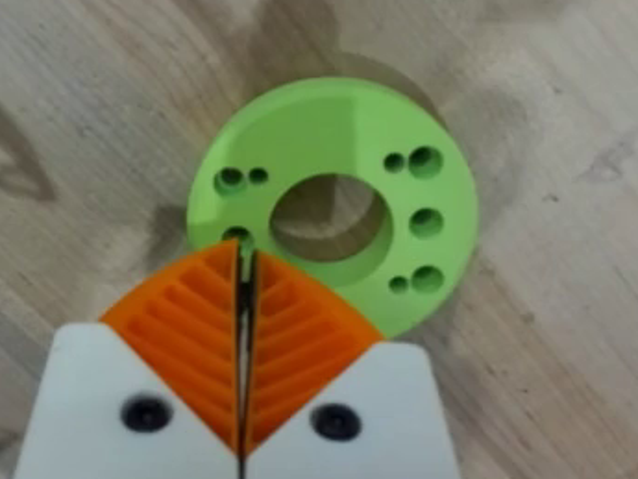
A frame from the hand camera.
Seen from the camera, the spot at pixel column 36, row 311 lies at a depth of 23 cm.
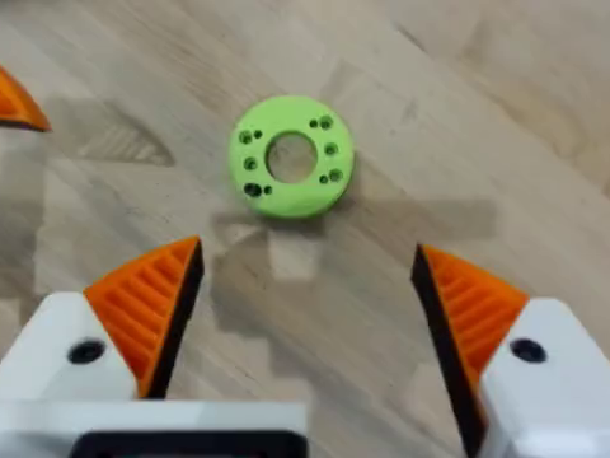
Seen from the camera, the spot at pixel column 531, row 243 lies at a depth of 35 cm.
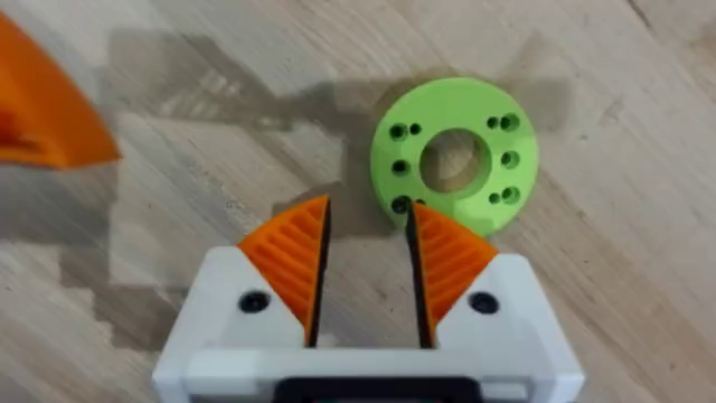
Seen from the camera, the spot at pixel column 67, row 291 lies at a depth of 23 cm.
